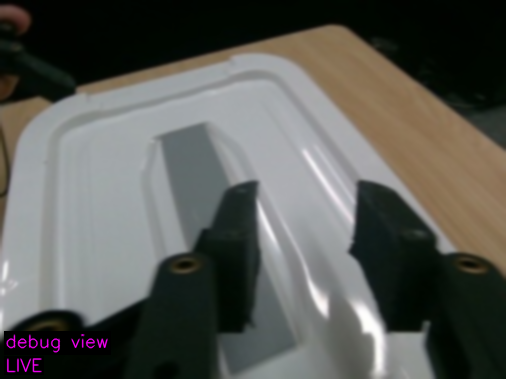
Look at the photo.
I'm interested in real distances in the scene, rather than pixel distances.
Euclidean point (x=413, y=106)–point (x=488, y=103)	45.7in
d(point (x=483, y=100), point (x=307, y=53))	44.5in
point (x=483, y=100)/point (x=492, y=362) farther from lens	point (x=483, y=100)
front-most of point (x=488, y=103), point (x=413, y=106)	point (x=413, y=106)
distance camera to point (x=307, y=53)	19.7in
